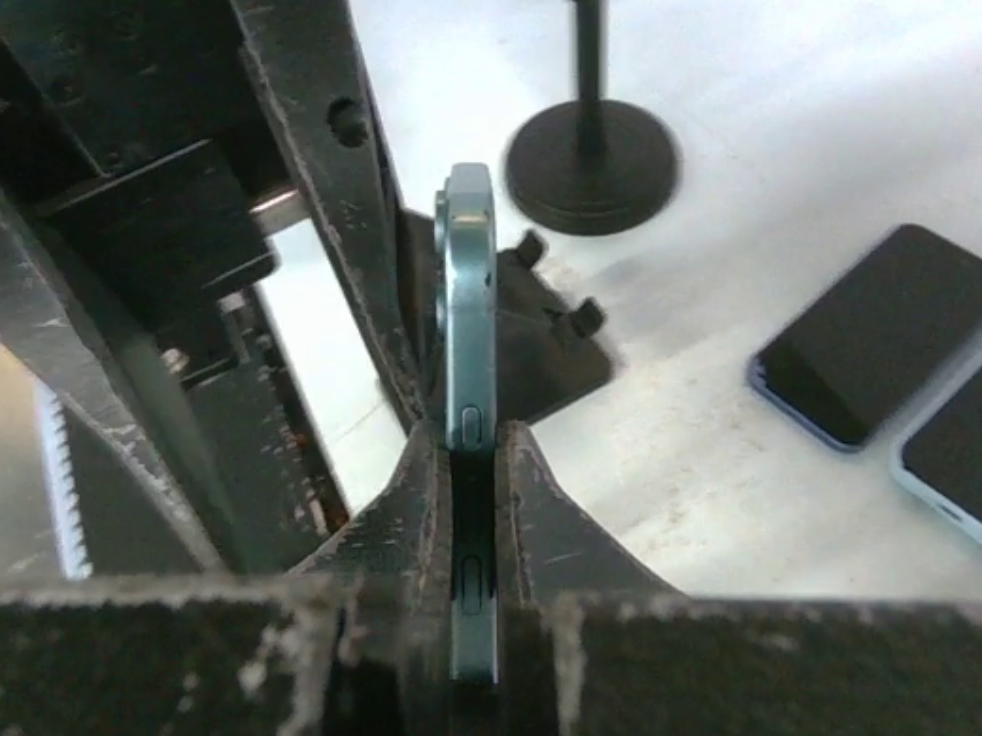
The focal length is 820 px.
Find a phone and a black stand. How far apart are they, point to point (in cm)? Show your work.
Phone: pixel (863, 348), depth ≈ 42.0 cm
Black stand: pixel (592, 159), depth ≈ 51.1 cm
Gap across the image ≈ 17.5 cm
Depth gap = 51.1 - 42.0 = 9.1 cm
Straight-line distance = √(gap across the image² + depth gap²) = √(17.5² + 9.1²) = 19.7 cm
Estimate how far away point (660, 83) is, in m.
0.568
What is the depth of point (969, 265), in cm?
44.0
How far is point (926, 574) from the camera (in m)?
0.361
